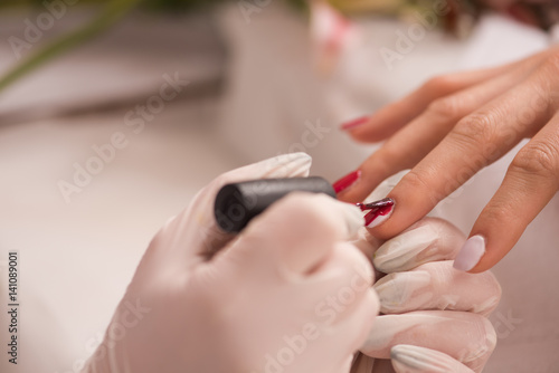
The distance from the camera to the nail polish applicator at (269, 192) is 0.30 metres.
The surface at (470, 155) appears at a camera distance of 0.36 metres.
The surface at (89, 304) and the surface at (234, 289) differ in depth, and the closer of them is the surface at (234, 289).
The surface at (526, 204) sits 0.34 metres from the camera.
As the crow flies, the nail polish applicator at (269, 192) to the surface at (470, 155) is 0.10 metres.
The straight-line distance between the surface at (234, 289) and the surface at (526, 204) is 0.12 metres.
